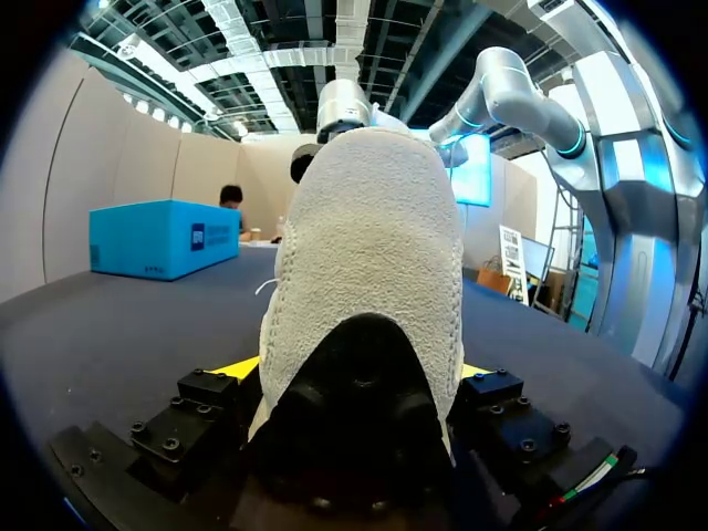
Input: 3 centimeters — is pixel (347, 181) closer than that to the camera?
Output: no
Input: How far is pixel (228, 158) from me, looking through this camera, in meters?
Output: around 2.211 meters
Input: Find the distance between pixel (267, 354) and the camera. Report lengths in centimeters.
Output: around 6.3 centimeters
